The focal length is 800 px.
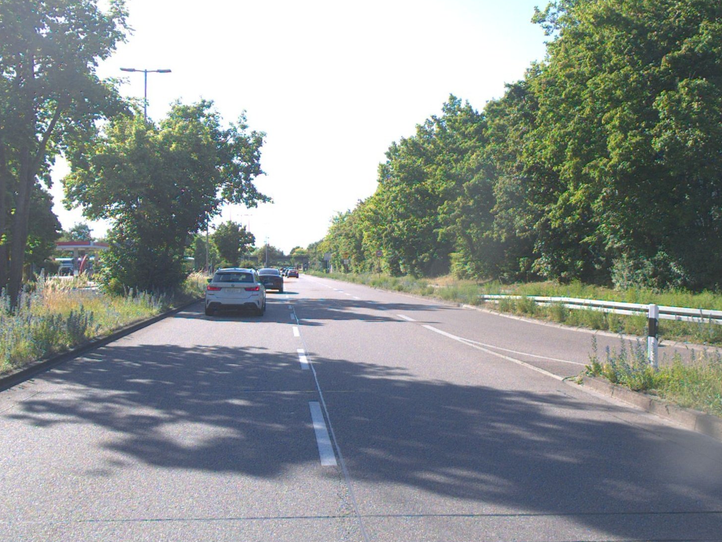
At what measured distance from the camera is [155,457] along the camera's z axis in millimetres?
6500

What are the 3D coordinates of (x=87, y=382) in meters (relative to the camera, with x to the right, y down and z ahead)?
(-3.56, 1.38, 10.40)

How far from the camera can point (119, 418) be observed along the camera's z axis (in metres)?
8.05

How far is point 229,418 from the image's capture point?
811 centimetres

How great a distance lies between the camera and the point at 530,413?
28.1ft

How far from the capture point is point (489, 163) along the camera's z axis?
47222 mm

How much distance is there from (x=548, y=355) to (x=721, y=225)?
15283 mm

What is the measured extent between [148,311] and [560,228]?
779 inches

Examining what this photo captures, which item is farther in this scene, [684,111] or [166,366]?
[684,111]

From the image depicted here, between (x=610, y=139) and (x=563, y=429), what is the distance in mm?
22069

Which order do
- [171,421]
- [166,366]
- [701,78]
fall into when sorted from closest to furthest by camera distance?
[171,421]
[166,366]
[701,78]

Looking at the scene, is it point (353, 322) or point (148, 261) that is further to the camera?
point (148, 261)

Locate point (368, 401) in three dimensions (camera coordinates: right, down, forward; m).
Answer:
(0.08, 1.43, 9.21)

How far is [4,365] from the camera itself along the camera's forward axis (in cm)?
1053

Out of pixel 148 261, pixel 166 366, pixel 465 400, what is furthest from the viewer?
pixel 148 261

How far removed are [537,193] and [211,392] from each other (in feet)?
99.4

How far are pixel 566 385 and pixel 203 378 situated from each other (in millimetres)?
4885

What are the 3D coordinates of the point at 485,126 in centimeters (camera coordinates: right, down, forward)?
(768, -846, 4916)

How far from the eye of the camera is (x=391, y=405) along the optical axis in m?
8.95

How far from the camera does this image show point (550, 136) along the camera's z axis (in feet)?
102

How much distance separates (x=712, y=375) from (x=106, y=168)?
26.7m

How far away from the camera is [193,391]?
971 centimetres

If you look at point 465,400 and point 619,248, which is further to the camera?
point 619,248
